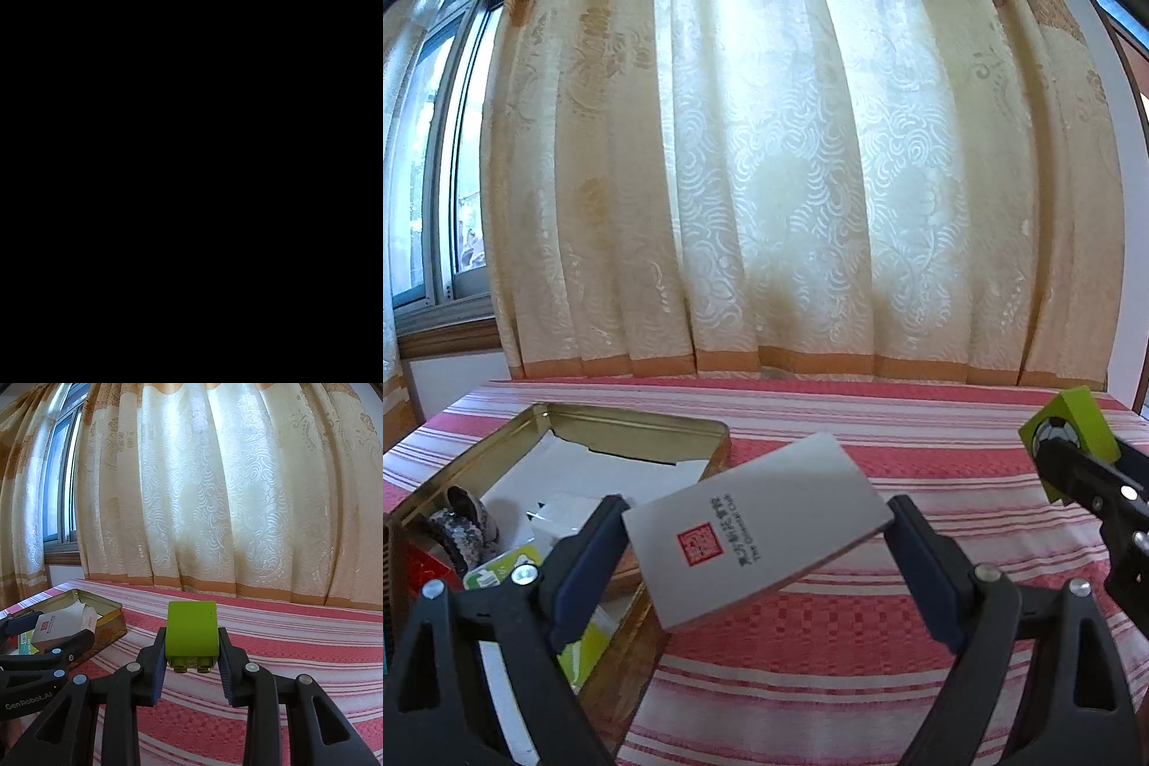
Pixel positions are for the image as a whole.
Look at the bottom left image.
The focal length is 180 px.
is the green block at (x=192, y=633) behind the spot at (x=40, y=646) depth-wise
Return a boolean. false
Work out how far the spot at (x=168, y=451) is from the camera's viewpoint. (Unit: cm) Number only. 45.4
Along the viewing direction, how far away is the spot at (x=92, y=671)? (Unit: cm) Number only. 19.9
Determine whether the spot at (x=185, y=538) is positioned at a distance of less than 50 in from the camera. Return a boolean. true
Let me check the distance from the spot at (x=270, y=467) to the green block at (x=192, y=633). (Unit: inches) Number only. 16.3
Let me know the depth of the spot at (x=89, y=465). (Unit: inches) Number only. 18.7
